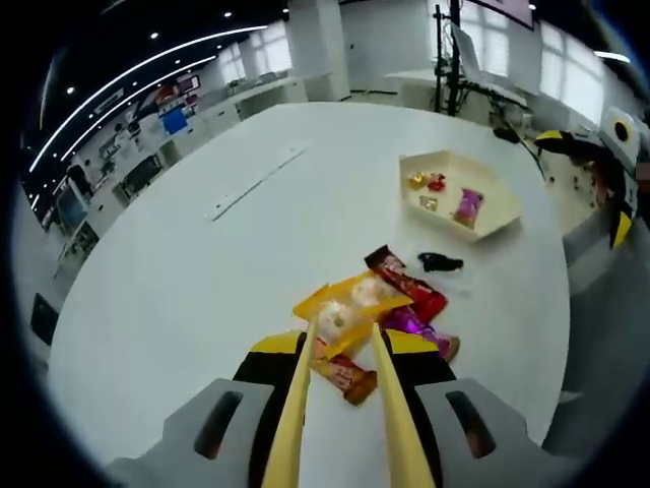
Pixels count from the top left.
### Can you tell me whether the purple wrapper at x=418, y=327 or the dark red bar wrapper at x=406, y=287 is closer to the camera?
The purple wrapper is the nearer one.

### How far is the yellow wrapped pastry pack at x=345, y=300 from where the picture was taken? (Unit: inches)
Maybe 7.8 in.

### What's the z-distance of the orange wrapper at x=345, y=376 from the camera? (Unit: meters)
Maybe 0.157 m.

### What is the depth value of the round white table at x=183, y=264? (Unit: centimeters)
It's 28.1 cm away.

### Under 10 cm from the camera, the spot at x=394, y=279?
no

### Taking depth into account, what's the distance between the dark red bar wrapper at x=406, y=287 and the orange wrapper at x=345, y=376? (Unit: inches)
approx 4.1 in

